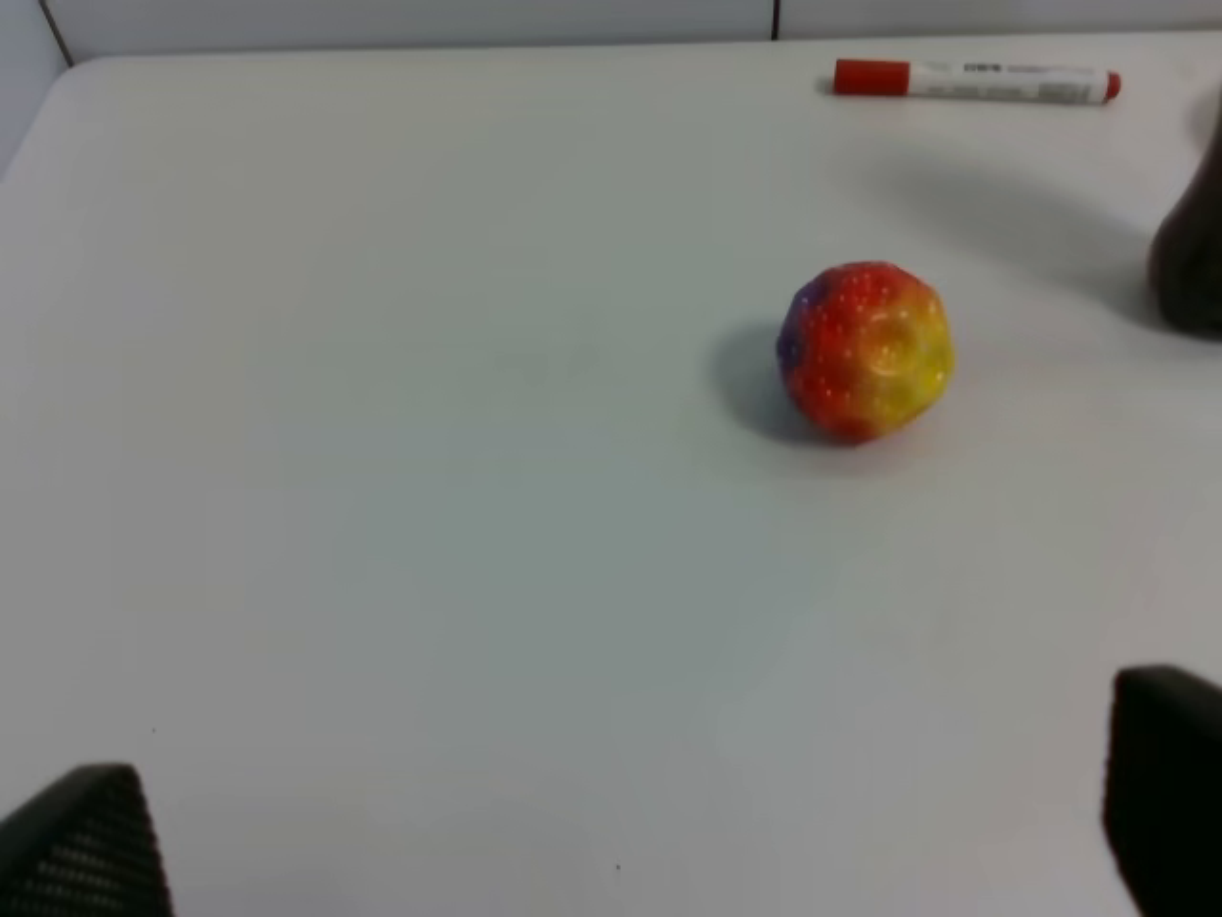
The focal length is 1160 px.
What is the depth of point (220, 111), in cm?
63.3
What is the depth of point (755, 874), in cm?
35.2
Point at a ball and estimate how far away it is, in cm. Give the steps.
Position in the image: (863, 352)
Opposite edges: (840, 265), (890, 432)
Apparent size = sqrt((890 - 840)^2 + (432 - 265)^2) = 174 px
Actual size: about 6.6 cm
Depth = focal length * actual size / apparent size = 1160 * 6.6 / 174 = 44.0 cm
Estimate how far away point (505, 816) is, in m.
0.367
